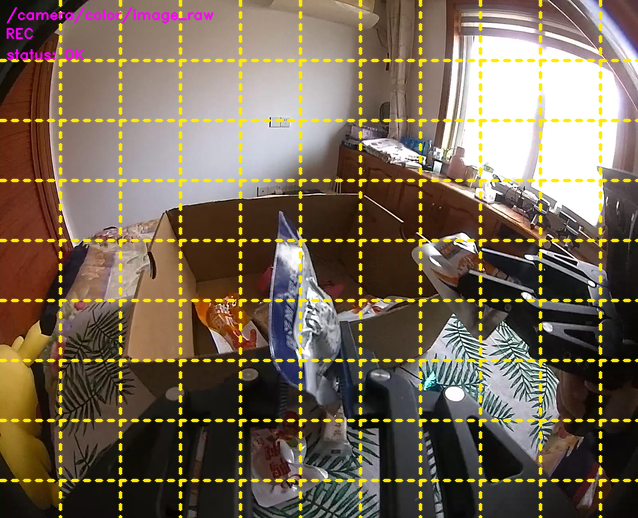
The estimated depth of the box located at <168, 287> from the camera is 8.8 inches.
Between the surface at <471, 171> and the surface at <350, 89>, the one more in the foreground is the surface at <471, 171>.
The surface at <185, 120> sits 54.2 inches from the camera.
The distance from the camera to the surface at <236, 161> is 69.5 inches.
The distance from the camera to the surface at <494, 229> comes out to 40.0 inches.
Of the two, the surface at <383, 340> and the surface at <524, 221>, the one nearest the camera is the surface at <383, 340>.
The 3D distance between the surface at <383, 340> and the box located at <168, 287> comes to 8.7 inches.
